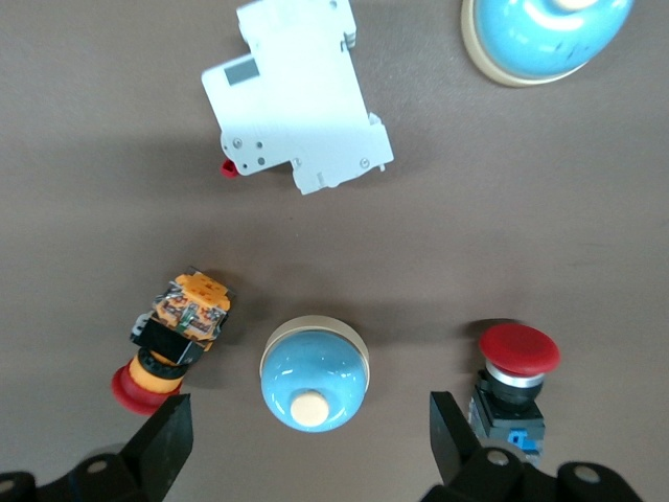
> Seen from the camera, is the motion right or left when the hand shifts sideways from where the red push button near [512, 381] is to where the bell is?
left
> Drag the red push button near [512, 381] horizontally toward the nearest side edge of the frame. Which of its sides is at the front, right or left?
right
